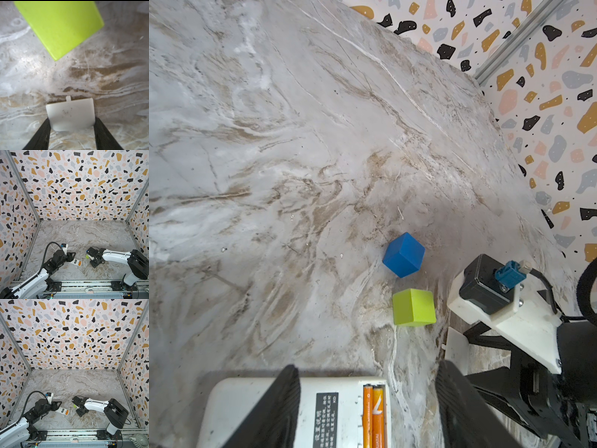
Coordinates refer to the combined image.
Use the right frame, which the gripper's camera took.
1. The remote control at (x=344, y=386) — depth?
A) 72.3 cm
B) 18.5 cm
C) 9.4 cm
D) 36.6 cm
B
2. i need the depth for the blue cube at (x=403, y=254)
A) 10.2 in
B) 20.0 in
A
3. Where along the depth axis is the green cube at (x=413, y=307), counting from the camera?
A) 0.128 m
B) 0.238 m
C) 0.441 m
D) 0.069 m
B
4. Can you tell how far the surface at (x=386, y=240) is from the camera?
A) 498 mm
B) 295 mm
B
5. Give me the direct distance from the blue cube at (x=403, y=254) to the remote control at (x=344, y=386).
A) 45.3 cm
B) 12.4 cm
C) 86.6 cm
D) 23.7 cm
B
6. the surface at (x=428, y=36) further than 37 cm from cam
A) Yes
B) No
A
